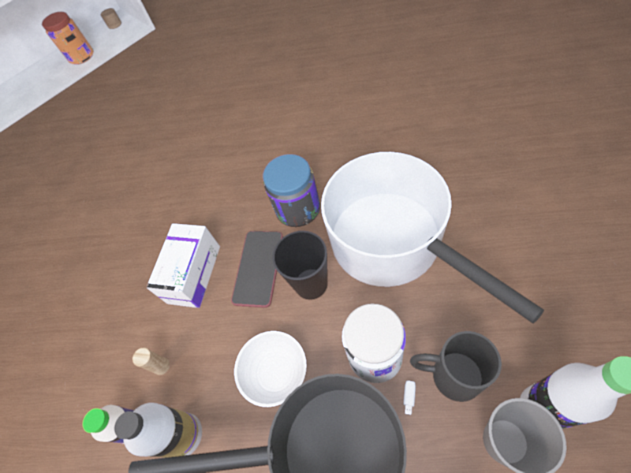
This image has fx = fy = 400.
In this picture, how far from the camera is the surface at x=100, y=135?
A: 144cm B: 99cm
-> B
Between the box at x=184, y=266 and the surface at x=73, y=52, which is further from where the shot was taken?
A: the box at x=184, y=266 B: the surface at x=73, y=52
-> B
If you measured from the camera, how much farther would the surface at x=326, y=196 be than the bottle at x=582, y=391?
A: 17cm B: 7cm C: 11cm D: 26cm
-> D
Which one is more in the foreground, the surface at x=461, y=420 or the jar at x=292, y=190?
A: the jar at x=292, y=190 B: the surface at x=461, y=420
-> B
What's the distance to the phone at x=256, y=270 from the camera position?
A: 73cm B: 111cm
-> A
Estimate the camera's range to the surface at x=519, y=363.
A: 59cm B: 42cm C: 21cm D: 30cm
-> A
